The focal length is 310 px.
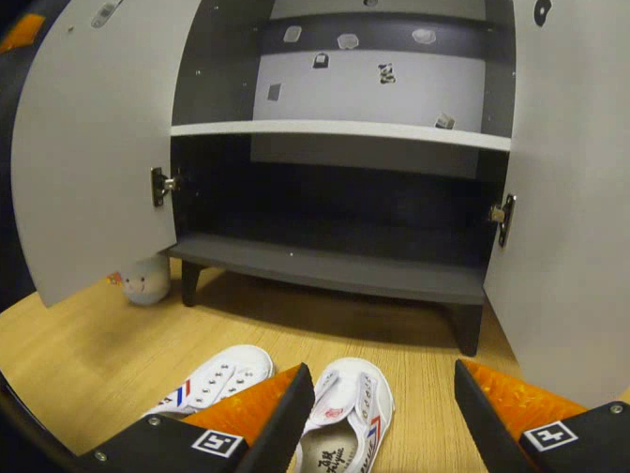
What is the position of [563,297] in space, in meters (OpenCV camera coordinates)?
(0.163, 0.050, 0.145)

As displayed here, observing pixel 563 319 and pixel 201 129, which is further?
pixel 201 129

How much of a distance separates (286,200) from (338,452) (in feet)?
1.743

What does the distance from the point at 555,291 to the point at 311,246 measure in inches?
12.87

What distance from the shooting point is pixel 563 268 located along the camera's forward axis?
0.151 m

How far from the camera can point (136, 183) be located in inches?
13.75

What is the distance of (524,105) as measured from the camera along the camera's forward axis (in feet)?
0.700

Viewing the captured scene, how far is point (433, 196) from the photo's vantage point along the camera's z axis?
0.534m

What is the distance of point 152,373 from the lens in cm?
31.1

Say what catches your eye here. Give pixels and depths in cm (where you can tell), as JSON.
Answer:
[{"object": "wooden floor", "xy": [85, 360]}, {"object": "shoe cabinet", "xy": [338, 130], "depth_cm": 30.1}]

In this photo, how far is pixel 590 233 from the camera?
0.123 meters

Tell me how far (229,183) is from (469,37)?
600 mm

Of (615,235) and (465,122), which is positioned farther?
(465,122)

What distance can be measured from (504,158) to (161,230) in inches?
18.42

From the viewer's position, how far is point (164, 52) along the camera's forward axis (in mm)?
319

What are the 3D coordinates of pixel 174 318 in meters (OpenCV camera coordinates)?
(-0.233, 0.148, 0.430)

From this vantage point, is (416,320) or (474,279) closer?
(474,279)

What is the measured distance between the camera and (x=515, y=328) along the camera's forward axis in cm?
21.1
